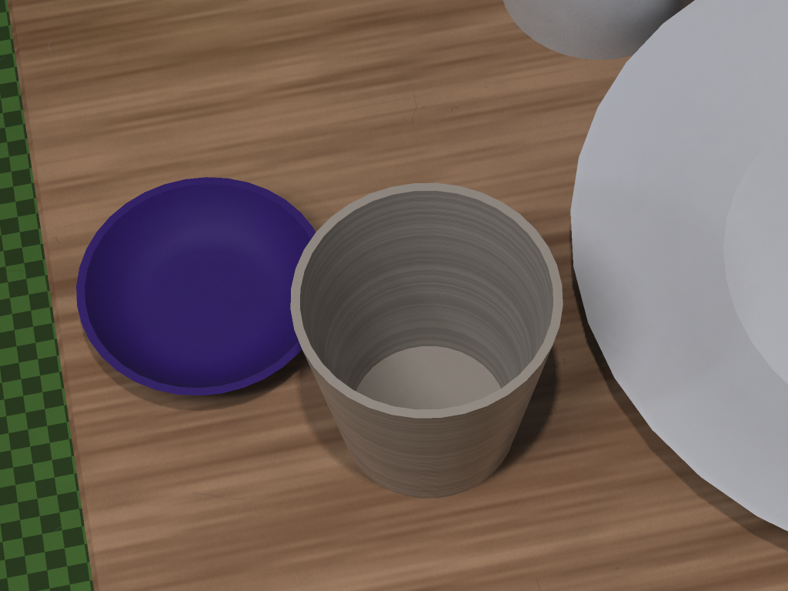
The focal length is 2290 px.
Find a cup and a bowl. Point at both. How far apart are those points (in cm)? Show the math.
Cup: at (427, 331), depth ≈ 80.1 cm
Bowl: at (195, 285), depth ≈ 82.3 cm
Offset across the image ≈ 8.5 cm
Depth offset = 82.3 − 80.1 = 2.2 cm
Straight-line distance = √(offset across the image² + depth offset²) = √(8.5² + 2.2²) = 8.8 cm
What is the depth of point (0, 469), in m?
1.53
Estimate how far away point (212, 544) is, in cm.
77.6
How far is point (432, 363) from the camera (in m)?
0.80
